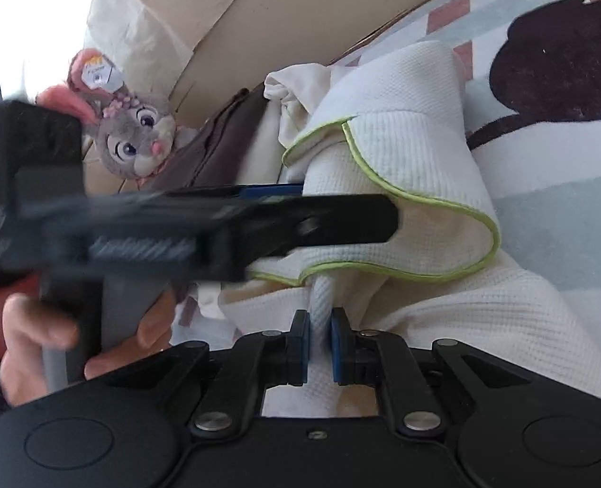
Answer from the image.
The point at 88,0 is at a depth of 0.65 m.
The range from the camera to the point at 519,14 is 0.24 m.
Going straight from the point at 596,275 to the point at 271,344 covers 0.15 m.
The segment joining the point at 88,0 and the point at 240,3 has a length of 0.52 m.
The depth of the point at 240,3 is 0.53 m.
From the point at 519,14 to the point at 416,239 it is 0.28 m.
